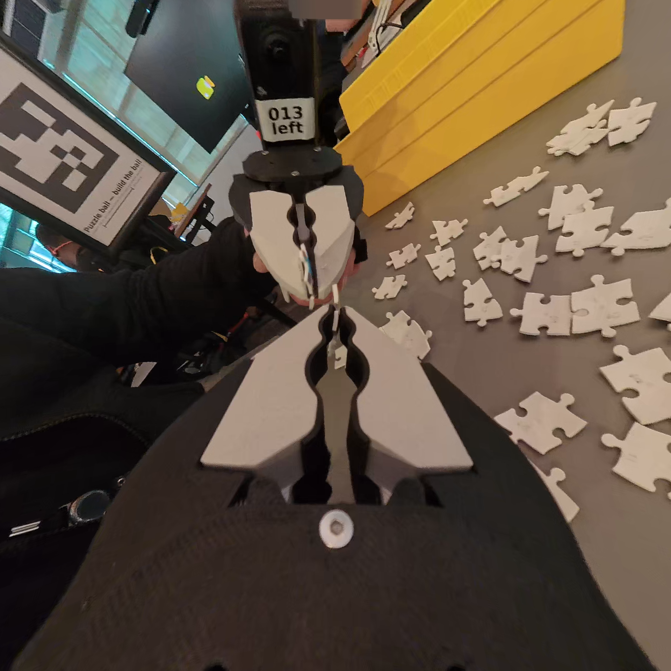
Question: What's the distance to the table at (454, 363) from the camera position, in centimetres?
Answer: 20.4 centimetres

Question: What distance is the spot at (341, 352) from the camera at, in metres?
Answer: 0.293 metres

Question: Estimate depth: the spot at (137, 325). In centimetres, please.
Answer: 37.1 centimetres

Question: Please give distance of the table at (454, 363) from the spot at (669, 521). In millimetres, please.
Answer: 117 millimetres

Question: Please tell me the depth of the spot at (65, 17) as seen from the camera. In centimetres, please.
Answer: 319.3 centimetres

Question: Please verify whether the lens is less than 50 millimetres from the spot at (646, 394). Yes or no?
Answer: no

